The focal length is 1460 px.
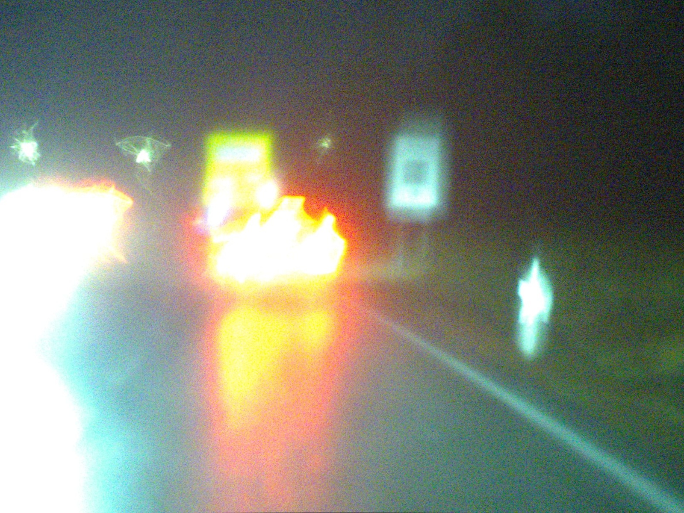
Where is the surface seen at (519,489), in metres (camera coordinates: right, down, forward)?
(1.02, 1.33, 8.45)

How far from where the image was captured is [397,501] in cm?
807

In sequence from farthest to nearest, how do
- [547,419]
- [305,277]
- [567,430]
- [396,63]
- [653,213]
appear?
[396,63]
[653,213]
[305,277]
[547,419]
[567,430]

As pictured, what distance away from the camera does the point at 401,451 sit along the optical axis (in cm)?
986

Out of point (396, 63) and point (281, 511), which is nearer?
point (281, 511)

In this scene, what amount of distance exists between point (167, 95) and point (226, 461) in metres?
71.7

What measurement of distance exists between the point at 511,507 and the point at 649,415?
3883mm

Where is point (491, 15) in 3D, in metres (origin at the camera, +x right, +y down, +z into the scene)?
(3.63, -5.81, 35.49)

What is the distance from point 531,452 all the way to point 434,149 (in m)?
26.6

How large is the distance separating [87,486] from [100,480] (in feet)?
0.48

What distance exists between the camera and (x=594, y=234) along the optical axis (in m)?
32.8

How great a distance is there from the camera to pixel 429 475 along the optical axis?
8.99m

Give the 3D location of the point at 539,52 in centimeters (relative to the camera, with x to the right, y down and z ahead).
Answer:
(486, -497, 3602)

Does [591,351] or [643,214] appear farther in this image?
[643,214]

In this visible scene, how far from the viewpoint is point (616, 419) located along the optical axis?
38.6 feet

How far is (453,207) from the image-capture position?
118ft

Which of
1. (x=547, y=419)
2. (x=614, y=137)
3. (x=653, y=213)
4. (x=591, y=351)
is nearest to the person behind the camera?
(x=547, y=419)

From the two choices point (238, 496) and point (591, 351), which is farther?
point (591, 351)

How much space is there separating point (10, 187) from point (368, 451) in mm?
60935

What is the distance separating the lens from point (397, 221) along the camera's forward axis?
3607 cm

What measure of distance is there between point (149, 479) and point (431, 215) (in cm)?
2747

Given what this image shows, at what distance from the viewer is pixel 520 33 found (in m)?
35.7

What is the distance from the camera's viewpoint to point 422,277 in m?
36.0
